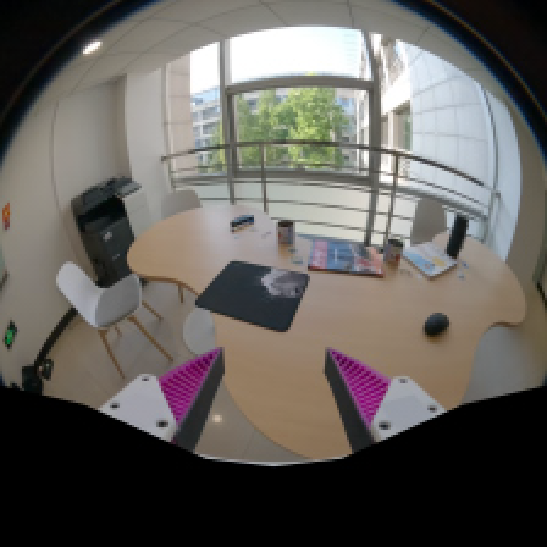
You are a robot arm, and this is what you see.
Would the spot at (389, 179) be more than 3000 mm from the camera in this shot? No.
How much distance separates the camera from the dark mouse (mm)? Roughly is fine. 447 mm.
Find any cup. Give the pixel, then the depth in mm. (286, 235), 849 mm
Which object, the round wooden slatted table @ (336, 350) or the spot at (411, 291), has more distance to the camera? Not in frame.
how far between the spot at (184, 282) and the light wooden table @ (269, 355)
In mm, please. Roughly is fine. 422 mm.
